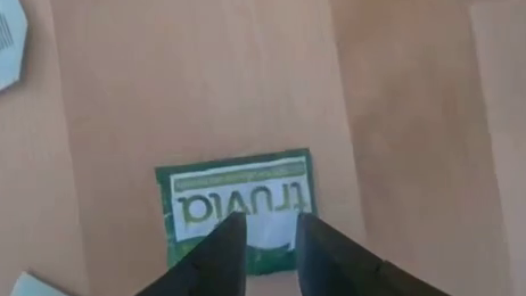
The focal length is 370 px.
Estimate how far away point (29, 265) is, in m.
0.118
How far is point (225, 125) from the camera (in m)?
0.121
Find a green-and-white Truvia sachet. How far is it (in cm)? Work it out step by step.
Position in the image: (257, 186)
Edges: (166, 227), (315, 207)
Span in the image = √((315 - 166)² + (227 - 207)²) = 150 px
Physical span ≈ 4.9 cm
Distance = focal length · physical span / span in the image = 370 · 4.9 / 150 = 12.1 cm
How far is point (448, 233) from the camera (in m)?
0.121
